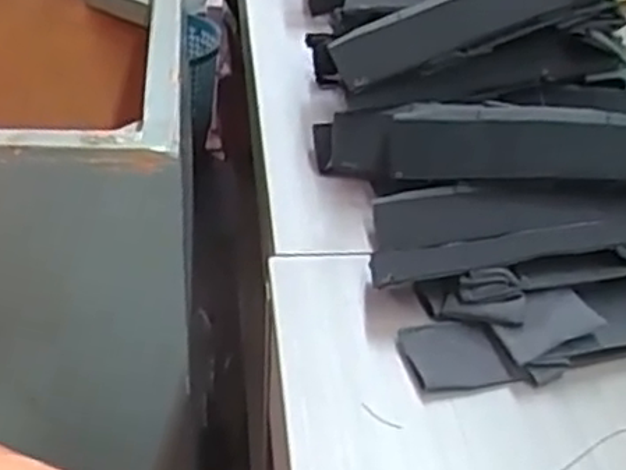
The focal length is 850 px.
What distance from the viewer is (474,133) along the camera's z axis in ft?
1.721

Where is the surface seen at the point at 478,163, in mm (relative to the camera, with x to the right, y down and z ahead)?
(103, -44, 524)

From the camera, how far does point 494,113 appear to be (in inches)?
20.70

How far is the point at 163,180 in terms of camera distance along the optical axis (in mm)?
623

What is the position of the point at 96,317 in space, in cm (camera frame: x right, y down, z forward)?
(-16.5, 6.3, 66.6)

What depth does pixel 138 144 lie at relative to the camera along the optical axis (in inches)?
24.42

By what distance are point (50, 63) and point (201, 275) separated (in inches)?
34.09

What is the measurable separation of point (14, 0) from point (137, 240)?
1.501 ft

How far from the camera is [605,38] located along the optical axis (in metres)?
0.564

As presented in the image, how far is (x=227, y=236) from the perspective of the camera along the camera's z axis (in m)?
1.752

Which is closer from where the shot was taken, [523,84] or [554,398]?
[554,398]

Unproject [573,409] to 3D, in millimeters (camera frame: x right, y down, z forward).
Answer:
(131, 87, 420)

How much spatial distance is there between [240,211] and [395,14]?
1157mm

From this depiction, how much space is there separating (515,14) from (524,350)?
0.794ft

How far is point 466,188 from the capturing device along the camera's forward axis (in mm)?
522

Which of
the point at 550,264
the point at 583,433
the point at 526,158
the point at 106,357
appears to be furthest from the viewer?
the point at 106,357

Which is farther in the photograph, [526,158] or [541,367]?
[526,158]

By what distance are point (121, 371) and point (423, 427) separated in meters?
0.346

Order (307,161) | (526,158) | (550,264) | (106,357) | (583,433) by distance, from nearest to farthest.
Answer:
1. (583,433)
2. (550,264)
3. (526,158)
4. (307,161)
5. (106,357)

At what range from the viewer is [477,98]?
55.6 cm

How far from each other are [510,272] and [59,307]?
36.6cm

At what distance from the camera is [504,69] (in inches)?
22.04
